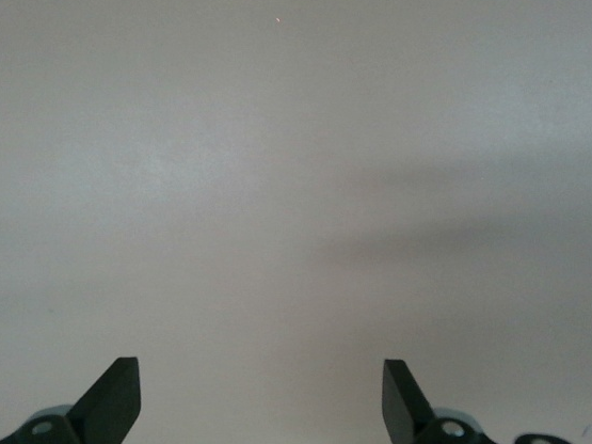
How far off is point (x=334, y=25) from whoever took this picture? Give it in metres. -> The depth is 0.514 metres.
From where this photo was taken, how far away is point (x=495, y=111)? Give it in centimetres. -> Its depth is about 51.5 centimetres.
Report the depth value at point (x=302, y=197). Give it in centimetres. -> It's about 54.0 centimetres away.
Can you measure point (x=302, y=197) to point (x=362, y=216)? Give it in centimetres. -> It's about 8.1 centimetres.
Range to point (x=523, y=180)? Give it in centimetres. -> That's 52.5 centimetres.
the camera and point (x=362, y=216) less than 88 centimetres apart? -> Yes
